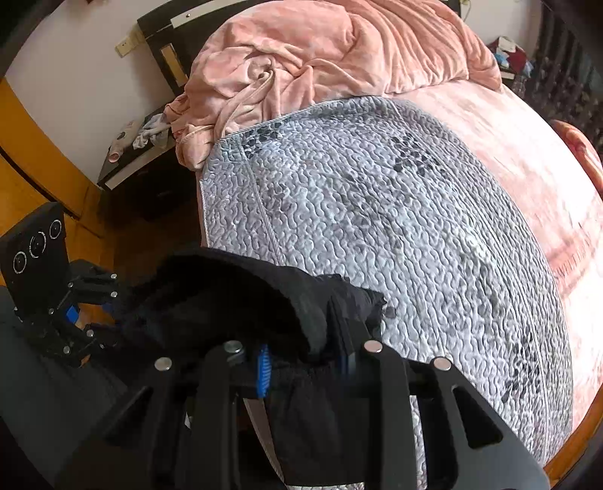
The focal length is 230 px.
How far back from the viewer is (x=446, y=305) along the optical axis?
37.6 cm

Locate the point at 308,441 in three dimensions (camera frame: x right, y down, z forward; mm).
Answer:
(8, 323, 283)

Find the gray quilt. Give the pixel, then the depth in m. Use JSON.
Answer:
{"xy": [377, 226], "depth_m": 0.465}

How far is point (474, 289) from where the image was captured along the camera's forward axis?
0.375 metres

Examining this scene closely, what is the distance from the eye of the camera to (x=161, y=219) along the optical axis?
3.878 feet

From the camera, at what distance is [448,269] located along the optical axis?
1.321ft

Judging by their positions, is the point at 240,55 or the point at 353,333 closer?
the point at 353,333

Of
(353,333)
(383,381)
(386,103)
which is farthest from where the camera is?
(386,103)

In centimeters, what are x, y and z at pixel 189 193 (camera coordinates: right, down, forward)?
(-64.3, -30.3, 117.5)

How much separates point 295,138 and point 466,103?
737 millimetres

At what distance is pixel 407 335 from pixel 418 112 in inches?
24.44

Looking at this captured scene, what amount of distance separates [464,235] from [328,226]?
0.310m

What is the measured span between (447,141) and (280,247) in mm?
569

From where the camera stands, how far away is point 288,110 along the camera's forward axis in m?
0.560

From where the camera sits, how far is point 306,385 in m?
0.328

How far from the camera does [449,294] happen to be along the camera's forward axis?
38.2cm

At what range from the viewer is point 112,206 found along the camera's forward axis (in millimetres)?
1146

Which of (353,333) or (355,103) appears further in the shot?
(355,103)
